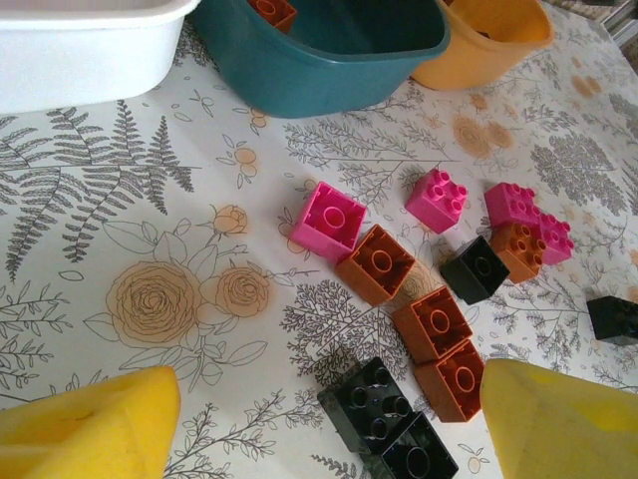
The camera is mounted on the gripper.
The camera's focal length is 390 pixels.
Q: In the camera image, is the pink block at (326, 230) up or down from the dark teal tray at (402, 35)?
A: Down
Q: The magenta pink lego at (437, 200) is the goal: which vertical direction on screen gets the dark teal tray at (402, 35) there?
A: Down
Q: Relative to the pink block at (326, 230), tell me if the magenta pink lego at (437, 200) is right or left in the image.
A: Right
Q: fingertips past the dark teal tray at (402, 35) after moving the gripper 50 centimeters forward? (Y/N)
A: Y
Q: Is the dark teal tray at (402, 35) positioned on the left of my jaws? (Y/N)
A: N
